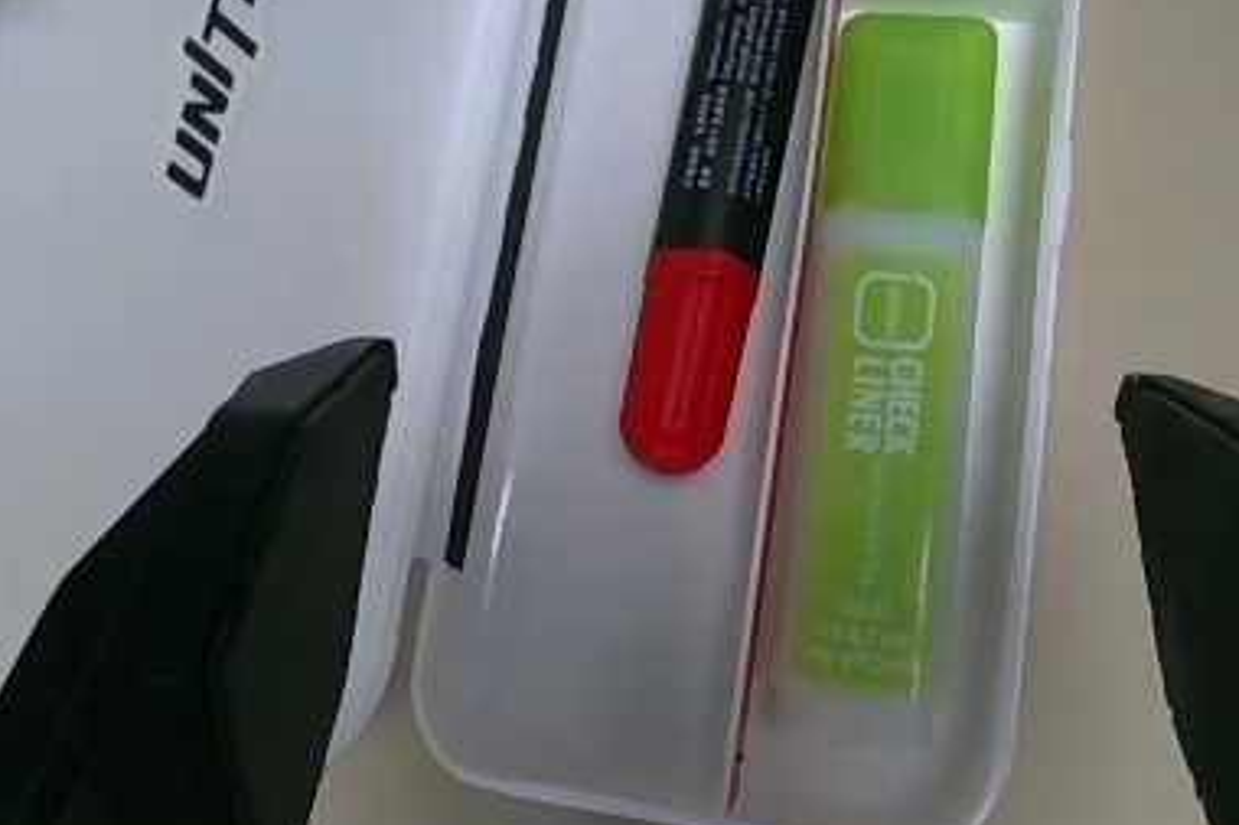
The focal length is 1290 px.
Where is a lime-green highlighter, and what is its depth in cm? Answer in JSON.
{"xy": [895, 353], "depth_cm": 19.1}
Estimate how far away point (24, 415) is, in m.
0.154
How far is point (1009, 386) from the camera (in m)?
0.196
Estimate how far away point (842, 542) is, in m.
0.187
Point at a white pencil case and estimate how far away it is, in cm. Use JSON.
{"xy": [115, 220], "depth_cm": 16.4}
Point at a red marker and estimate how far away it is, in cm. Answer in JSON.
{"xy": [718, 122], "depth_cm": 20.2}
